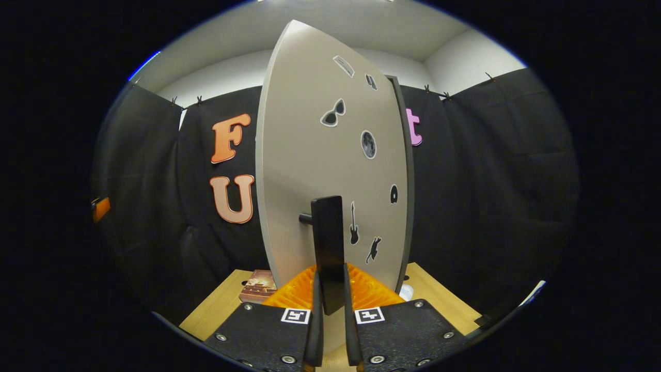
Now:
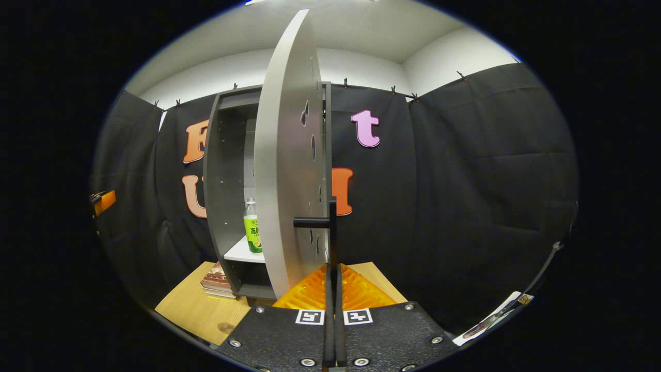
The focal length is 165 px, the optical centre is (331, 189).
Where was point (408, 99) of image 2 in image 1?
[441, 98]
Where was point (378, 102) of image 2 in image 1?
[414, 100]
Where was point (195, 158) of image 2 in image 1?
[226, 158]
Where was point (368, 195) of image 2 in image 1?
[415, 194]
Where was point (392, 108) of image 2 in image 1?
[429, 106]
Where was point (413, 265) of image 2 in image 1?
[452, 264]
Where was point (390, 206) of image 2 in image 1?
[435, 206]
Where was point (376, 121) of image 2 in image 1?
[417, 119]
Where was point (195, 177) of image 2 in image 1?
[226, 179]
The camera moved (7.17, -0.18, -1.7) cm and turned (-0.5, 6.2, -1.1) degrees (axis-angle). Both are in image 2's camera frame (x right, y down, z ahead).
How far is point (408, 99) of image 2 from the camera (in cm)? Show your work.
In image 1: (441, 98)
Lens distortion: too large to triangulate
Depth by eye ≈ 42.1 cm
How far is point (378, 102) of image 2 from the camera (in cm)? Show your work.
In image 1: (414, 100)
Lens distortion: too large to triangulate
Depth by eye ≈ 40.3 cm
